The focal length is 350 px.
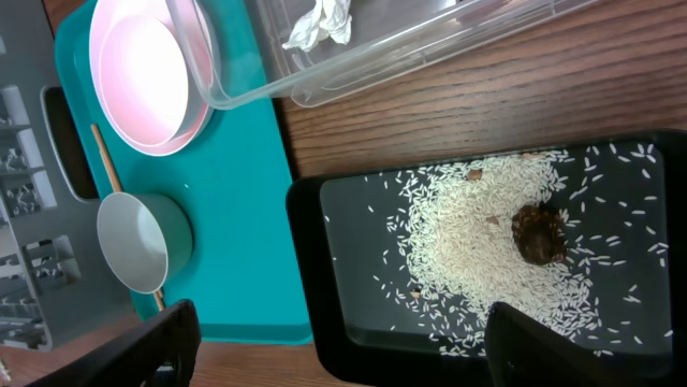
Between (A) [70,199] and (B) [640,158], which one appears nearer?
(B) [640,158]

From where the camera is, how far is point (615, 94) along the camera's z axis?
21.8 centimetres

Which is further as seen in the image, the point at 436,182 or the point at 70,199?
the point at 70,199

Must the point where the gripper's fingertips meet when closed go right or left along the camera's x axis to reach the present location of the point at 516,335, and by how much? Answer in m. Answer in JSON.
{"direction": "right", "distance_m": 0.040}

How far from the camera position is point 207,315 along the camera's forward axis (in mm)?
431

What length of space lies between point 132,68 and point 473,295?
1.372ft

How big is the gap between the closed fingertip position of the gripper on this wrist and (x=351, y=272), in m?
0.235

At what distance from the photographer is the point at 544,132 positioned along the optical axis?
239 millimetres

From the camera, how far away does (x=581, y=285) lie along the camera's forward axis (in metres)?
0.245

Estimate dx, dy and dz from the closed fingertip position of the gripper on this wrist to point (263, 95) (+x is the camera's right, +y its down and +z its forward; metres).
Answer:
(-0.047, -0.094, 0.119)

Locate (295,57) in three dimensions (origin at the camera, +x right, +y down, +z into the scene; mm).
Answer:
(-39, -115, 299)

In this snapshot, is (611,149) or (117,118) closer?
(611,149)

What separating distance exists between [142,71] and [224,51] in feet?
0.388

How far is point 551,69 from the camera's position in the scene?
0.751 ft

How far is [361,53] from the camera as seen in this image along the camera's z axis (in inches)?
7.00

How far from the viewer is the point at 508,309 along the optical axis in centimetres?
8.6

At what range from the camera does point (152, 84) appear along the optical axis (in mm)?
379

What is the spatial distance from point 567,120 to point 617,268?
10.5cm

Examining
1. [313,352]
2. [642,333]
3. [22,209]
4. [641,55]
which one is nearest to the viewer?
[641,55]

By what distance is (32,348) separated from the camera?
0.434 meters

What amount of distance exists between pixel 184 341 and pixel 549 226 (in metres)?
0.232

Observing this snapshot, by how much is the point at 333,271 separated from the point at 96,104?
37.4 centimetres

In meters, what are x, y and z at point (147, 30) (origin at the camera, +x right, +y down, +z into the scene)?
(-0.200, -0.167, 0.358)

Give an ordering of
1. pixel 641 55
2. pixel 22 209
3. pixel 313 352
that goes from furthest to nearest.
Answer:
1. pixel 22 209
2. pixel 313 352
3. pixel 641 55

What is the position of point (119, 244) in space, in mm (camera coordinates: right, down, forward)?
(-271, 64, 424)

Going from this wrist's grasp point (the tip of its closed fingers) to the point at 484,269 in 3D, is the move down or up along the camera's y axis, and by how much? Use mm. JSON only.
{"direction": "down", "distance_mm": 25}

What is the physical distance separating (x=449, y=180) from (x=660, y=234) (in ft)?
0.443
